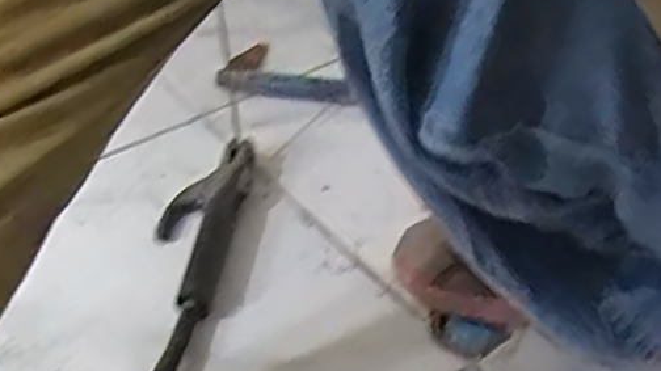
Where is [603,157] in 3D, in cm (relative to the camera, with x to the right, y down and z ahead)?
(11.0, -1.1, 31.8)

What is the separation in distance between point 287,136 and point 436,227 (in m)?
0.232

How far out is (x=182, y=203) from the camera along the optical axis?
27.33 inches

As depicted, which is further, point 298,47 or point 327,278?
point 298,47

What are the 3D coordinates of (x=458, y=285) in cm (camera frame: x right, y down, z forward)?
(9.7, 7.5, 59.3)

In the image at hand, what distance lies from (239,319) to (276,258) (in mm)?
72

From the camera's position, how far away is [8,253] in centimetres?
35.4

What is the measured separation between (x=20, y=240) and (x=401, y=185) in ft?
1.367

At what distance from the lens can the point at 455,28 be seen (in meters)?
0.280

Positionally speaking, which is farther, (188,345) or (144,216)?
(144,216)

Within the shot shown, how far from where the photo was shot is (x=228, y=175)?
0.698m

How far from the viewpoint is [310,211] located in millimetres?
707

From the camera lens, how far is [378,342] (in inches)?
23.25

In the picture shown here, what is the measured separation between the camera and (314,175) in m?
0.741

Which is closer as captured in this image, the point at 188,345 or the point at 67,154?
the point at 67,154

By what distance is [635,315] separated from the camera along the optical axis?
493 mm

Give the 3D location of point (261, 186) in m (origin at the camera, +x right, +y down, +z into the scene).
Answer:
(-0.065, 0.001, 0.734)

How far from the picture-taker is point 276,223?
69.6 cm

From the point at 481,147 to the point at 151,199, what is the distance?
0.493 meters

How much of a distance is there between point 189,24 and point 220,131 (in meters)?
0.519

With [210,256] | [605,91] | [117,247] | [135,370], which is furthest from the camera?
[117,247]

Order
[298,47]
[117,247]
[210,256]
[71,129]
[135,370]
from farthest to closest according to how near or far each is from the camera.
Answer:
[298,47] > [117,247] > [210,256] > [135,370] > [71,129]

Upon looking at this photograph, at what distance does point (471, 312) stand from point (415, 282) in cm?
4.9
